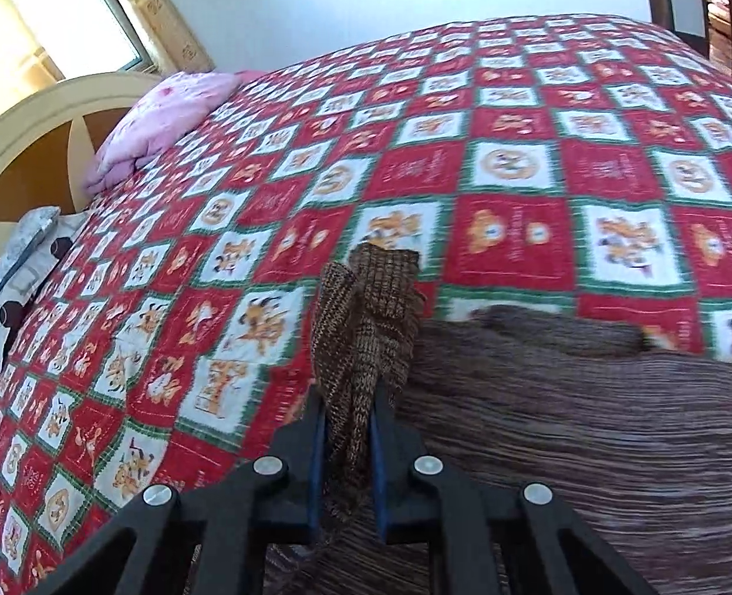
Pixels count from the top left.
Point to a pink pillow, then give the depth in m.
(163, 127), 0.915 meters
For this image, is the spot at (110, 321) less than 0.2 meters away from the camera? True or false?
false
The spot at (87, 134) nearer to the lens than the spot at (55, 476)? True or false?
false
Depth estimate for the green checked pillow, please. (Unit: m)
not visible
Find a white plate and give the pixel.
white plate not found
